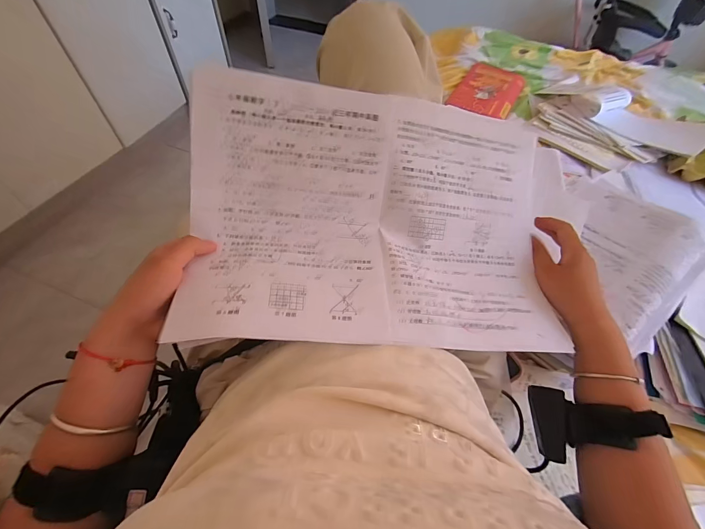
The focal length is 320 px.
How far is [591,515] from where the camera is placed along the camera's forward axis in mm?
303

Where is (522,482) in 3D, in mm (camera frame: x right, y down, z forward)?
(100, 128, 188)

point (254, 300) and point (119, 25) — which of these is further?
point (119, 25)

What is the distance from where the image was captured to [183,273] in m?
0.292

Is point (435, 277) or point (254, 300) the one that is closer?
point (254, 300)

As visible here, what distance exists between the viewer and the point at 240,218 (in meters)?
0.325

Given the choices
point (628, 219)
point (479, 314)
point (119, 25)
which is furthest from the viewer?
point (119, 25)

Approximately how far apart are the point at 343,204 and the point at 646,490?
14.68 inches

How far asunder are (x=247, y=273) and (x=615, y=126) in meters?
1.008

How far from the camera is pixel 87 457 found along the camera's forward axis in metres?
0.265

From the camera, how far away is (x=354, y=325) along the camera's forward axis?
28.6 centimetres

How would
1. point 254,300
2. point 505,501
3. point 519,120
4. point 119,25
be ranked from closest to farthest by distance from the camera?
point 505,501 → point 254,300 → point 519,120 → point 119,25

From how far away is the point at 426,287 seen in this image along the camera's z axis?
0.325 meters

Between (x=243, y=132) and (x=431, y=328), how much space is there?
0.853ft

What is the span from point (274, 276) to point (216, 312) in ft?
0.195

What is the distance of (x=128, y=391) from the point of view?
283 mm

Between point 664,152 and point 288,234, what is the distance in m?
0.948

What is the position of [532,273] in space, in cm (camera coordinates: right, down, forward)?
(20.9, 1.0, 37.4)

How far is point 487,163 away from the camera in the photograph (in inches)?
14.73

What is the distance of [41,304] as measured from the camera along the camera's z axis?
3.268 feet

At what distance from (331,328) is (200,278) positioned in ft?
0.416

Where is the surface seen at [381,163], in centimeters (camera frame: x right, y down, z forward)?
(3.1, -10.6, 33.8)
